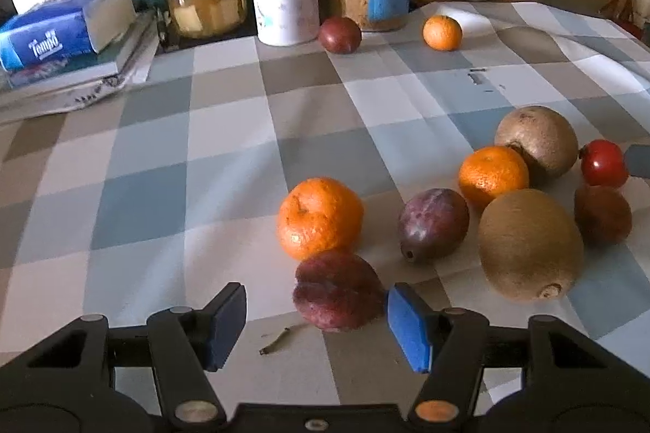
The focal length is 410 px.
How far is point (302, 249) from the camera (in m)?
0.192
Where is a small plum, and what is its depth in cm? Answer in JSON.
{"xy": [337, 292], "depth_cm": 16.6}
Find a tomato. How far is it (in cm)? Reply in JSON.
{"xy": [602, 163], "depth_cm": 22.0}
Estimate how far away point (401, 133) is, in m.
0.281
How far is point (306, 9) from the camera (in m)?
0.368
